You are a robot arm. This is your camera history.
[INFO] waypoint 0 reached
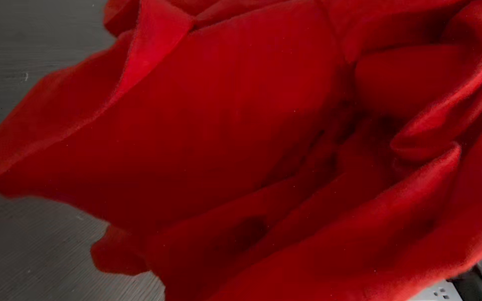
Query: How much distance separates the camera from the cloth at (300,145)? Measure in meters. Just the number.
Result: 0.171
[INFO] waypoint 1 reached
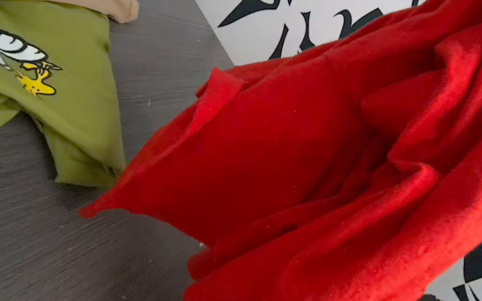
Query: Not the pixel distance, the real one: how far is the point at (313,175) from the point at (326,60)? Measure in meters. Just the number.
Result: 0.065
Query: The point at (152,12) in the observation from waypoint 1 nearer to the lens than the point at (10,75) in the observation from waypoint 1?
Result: no
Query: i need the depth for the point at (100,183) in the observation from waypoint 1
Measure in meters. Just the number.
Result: 0.307
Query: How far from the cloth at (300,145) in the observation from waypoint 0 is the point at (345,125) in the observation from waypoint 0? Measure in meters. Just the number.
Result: 0.025
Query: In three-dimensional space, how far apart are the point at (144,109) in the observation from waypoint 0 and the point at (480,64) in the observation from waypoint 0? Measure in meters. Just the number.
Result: 0.139
